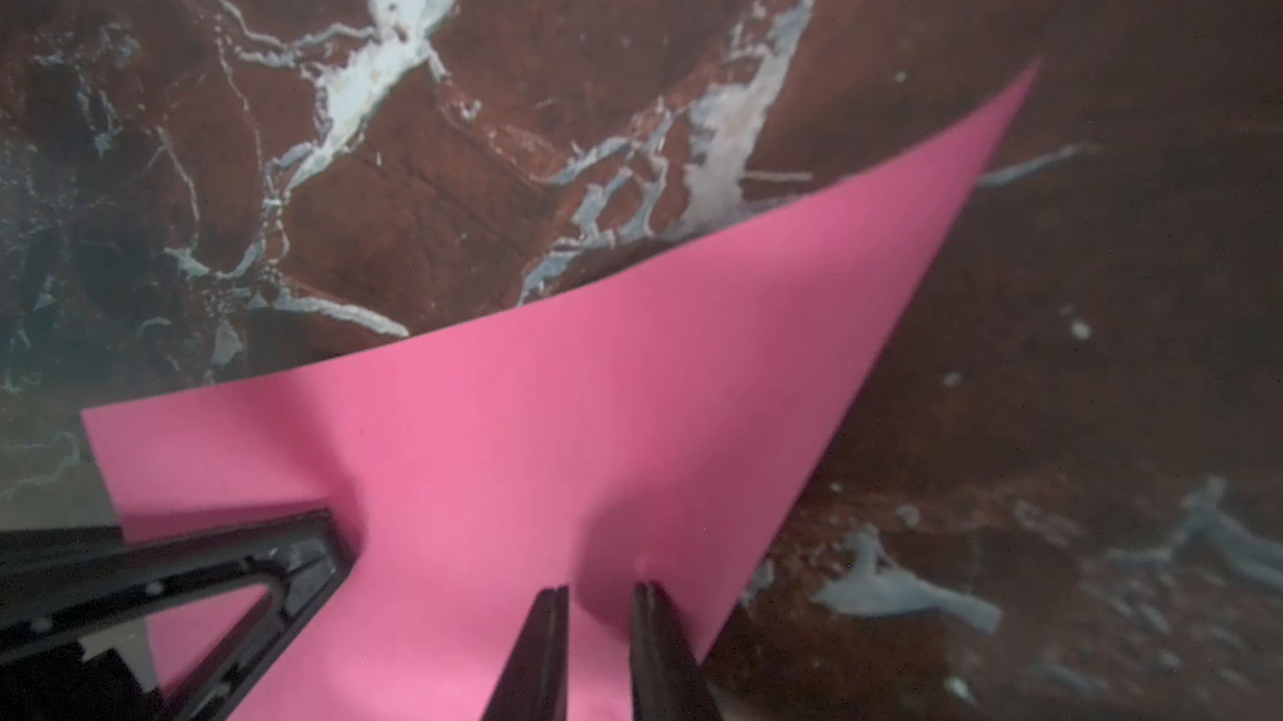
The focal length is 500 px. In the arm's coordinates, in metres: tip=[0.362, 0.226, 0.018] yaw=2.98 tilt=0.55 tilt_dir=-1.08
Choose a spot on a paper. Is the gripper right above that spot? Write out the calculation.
Paper: at (588, 439)
Going straight down, the gripper lands at: (607, 603)
Error right in the image ≈ -0.003 m
Error up in the image ≈ 0.030 m
Image right, in the arm's axes = (cos(yaw), sin(yaw)) = (cos(2.98), sin(2.98)) = (-0.987, 0.161)
Image up, in the arm's axes = (-sin(yaw), cos(yaw)) = (-0.161, -0.987)
Move = error right × image right + error up × image up = -0.003 × (-0.987, 0.161) + 0.030 × (-0.161, -0.987) = (-0.002, -0.030) m
Goal = tip + move = (0.362, 0.226) + (-0.002, -0.030) = (0.360, 0.196) m
Length of the move = √((-0.002)² + (-0.030)²) = 0.030 m
Lined up (within 0.02 m)? 0.030 ≥ 0.02, so no
